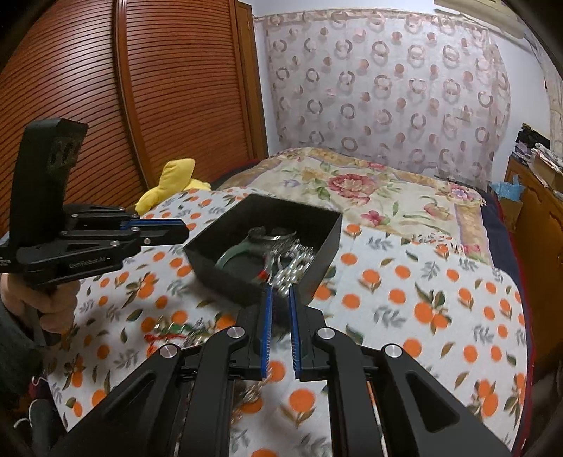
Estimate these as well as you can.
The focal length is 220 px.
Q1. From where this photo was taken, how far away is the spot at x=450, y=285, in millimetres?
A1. 198 millimetres

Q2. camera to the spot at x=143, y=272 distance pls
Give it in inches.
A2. 10 inches

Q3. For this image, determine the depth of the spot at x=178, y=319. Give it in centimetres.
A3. 21 centimetres

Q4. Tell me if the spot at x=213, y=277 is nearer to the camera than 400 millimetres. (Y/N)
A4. Y

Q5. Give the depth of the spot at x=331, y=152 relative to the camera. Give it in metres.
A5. 1.31 metres

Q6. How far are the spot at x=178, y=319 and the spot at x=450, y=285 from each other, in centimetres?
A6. 32 centimetres

